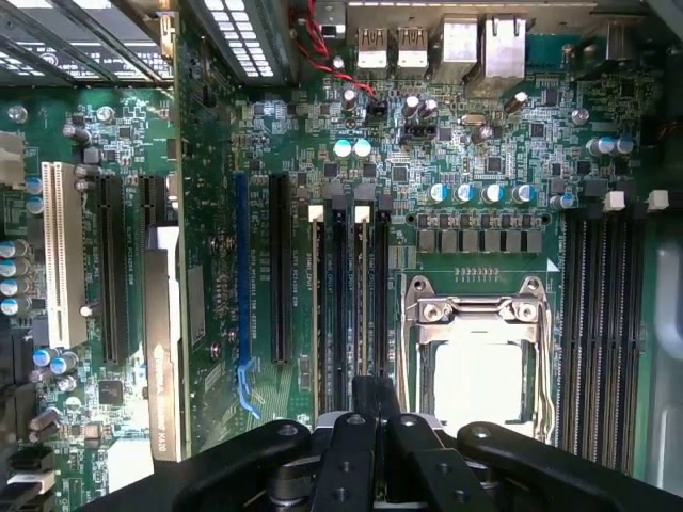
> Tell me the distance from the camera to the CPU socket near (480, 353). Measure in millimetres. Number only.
203
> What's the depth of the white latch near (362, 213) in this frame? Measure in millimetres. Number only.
189
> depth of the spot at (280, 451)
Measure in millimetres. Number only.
97
